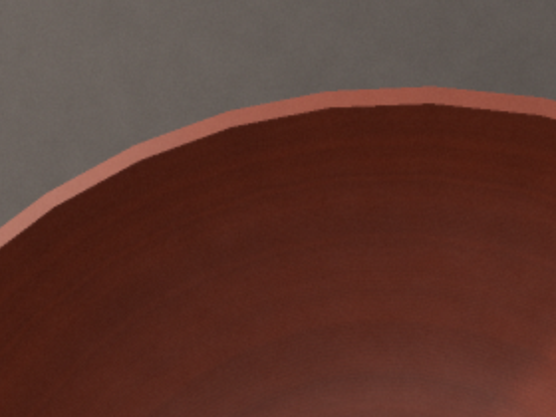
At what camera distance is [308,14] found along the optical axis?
198mm

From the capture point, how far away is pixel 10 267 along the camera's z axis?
12.6cm

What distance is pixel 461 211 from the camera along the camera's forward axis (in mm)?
137

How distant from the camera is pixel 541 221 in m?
0.133

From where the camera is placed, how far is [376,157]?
13.2cm
